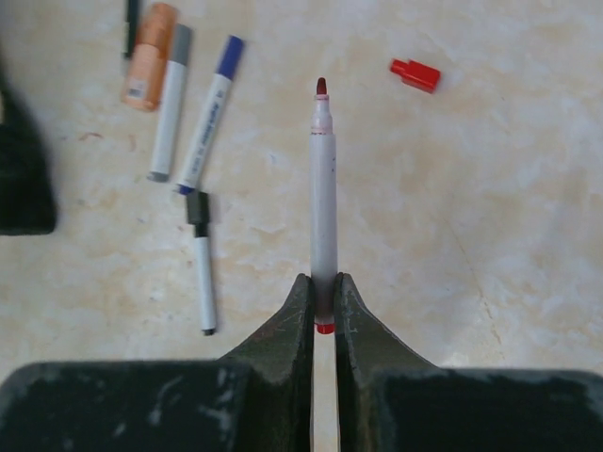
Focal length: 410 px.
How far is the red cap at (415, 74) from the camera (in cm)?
27.6
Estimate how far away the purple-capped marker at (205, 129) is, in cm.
30.6
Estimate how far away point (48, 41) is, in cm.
34.6
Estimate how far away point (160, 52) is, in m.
0.313
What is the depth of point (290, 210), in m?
0.293
